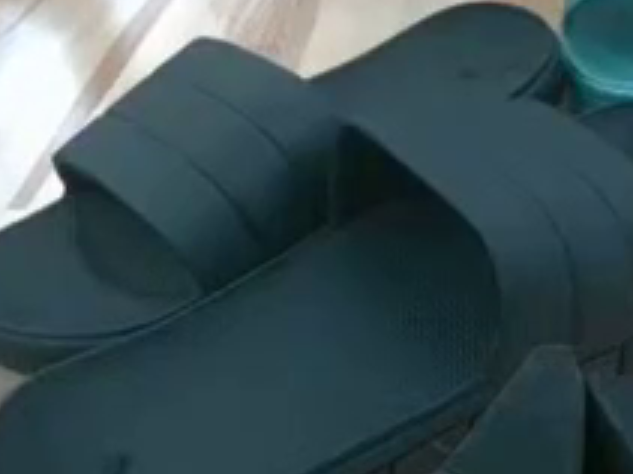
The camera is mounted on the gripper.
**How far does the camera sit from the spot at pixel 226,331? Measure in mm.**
281

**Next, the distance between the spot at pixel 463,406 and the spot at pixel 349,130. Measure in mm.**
96

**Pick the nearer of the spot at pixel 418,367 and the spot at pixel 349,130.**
spot at pixel 418,367

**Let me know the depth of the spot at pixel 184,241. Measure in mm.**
294

